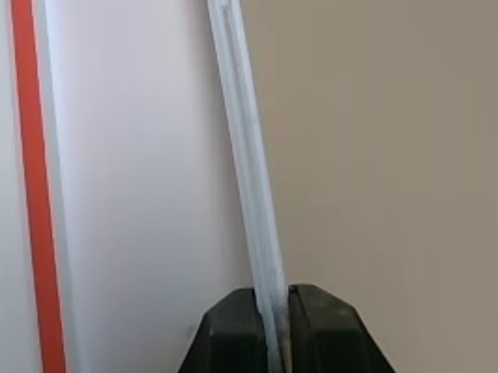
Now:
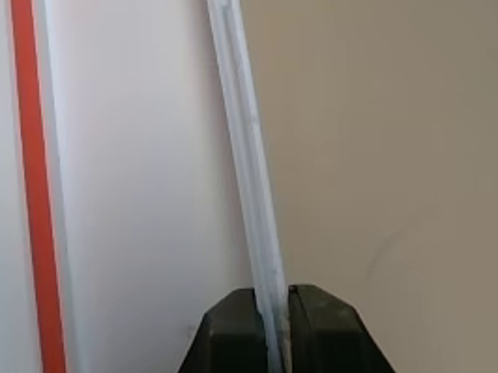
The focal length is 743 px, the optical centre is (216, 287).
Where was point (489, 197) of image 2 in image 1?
out of view
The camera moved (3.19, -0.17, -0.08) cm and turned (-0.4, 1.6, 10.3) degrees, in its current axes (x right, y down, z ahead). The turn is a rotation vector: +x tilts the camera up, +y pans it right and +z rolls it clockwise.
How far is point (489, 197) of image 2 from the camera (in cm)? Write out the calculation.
Same point in image 1: out of view, so can't triangulate
Depth by eye: about 13.5 cm
